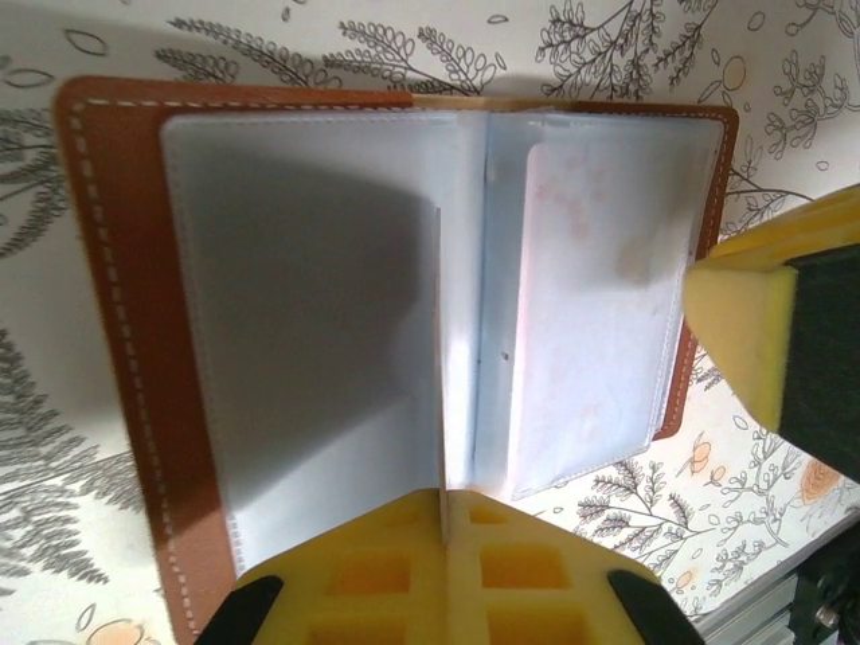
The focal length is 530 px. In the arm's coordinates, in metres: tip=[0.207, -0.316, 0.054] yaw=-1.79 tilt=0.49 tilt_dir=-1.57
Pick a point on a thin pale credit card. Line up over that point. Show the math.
Thin pale credit card: pixel (438, 363)
Going straight down, the gripper lands at: (377, 430)
Error right in the image ≈ 0.014 m
Error up in the image ≈ 0.015 m
Image right, in the arm's axes = (cos(yaw), sin(yaw)) = (cos(-1.79), sin(-1.79)) = (-0.217, -0.976)
Image up, in the arm's axes = (-sin(yaw), cos(yaw)) = (0.976, -0.217)
Move = error right * image right + error up * image up = 0.014 * (-0.217, -0.976) + 0.015 * (0.976, -0.217) = (0.012, -0.017) m
Goal = tip + move = (0.207, -0.316) + (0.012, -0.017) = (0.219, -0.333) m
Length of the move = sqrt(0.012^2 + (-0.017)^2) = 0.021 m
Already lined up (within 0.02 m)? 0.021 >= 0.02, so no
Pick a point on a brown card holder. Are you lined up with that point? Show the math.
Brown card holder: pixel (116, 336)
Going straight down, the gripper lands at: (377, 430)
Error right in the image ≈ -0.048 m
Error up in the image ≈ 0.031 m
Image right, in the arm's axes = (cos(yaw), sin(yaw)) = (cos(-1.79), sin(-1.79)) = (-0.217, -0.976)
Image up, in the arm's axes = (-sin(yaw), cos(yaw)) = (0.976, -0.217)
Move = error right * image right + error up * image up = -0.048 * (-0.217, -0.976) + 0.031 * (0.976, -0.217) = (0.041, 0.040) m
Goal = tip + move = (0.207, -0.316) + (0.041, 0.040) = (0.248, -0.276) m
Length of the move = sqrt(0.041^2 + 0.040^2) = 0.057 m
Lined up (within 0.02 m)? 0.057 >= 0.02, so no
